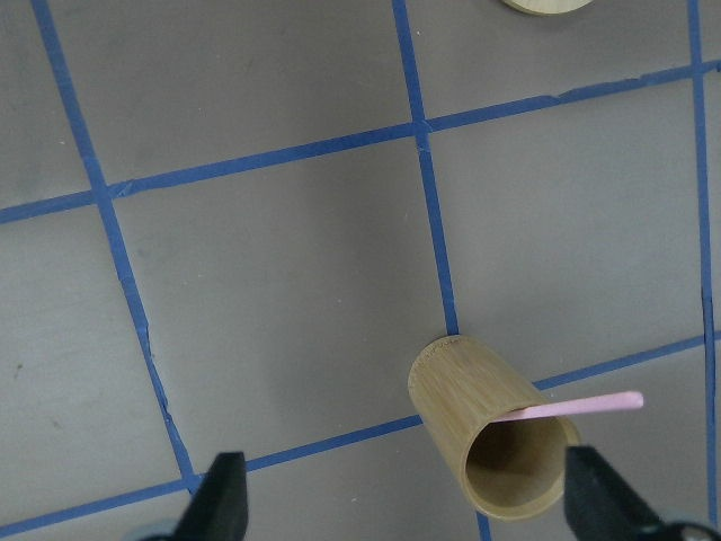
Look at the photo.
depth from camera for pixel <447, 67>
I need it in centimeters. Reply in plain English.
The estimated depth of pixel <447, 67> from the camera is 39.3cm.
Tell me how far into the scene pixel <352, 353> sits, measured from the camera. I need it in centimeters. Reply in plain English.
The z-distance from the camera to pixel <352, 353> is 43.0cm.
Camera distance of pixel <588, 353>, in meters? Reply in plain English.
The depth of pixel <588, 353> is 0.467m.
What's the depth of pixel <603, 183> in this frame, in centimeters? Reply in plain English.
The distance from the camera to pixel <603, 183> is 43.4cm.
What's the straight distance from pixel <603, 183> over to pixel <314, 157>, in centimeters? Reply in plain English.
The real-world distance between pixel <603, 183> and pixel <314, 157> is approximately 23.9cm.
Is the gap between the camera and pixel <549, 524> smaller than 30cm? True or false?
False.
